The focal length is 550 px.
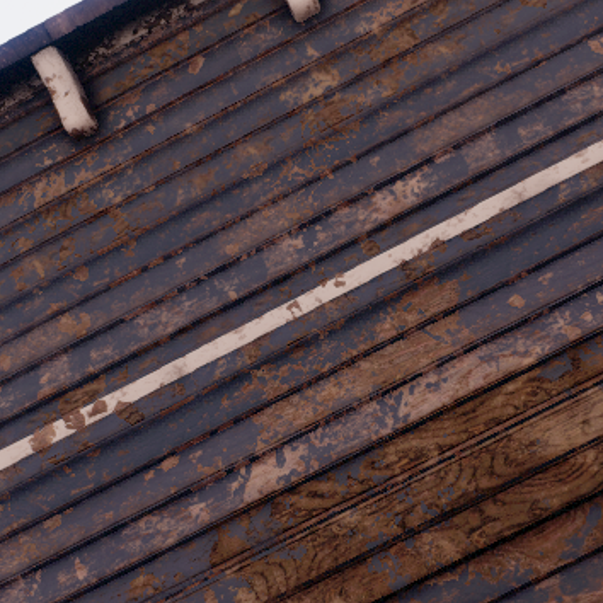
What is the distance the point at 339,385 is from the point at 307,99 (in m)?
1.63

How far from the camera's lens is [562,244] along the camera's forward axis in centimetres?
265

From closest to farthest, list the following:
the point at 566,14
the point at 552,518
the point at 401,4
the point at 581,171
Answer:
the point at 552,518
the point at 581,171
the point at 566,14
the point at 401,4

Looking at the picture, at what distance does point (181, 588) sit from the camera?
2.71 metres

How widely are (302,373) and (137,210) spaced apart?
1364 mm

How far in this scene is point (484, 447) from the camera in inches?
99.0

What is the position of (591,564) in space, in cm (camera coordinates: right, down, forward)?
(132, 120, 231)

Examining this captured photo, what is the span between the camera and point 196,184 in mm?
3197

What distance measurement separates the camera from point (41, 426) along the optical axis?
306 cm

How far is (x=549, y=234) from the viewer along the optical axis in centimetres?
269

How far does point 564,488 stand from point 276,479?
1.38 meters

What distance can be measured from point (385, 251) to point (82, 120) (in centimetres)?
193

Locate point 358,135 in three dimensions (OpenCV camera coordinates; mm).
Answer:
(330, -913, 3046)

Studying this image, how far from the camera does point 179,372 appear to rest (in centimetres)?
295

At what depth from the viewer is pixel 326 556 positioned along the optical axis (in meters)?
2.57

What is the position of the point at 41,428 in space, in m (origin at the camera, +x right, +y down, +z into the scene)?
(-1.38, 0.69, 3.06)

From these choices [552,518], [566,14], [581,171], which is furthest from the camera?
[566,14]

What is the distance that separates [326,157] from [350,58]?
0.62 metres

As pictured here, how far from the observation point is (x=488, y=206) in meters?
2.78

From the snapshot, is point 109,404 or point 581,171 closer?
point 581,171

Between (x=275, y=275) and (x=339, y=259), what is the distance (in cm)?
36

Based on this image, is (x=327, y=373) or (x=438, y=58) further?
(x=438, y=58)
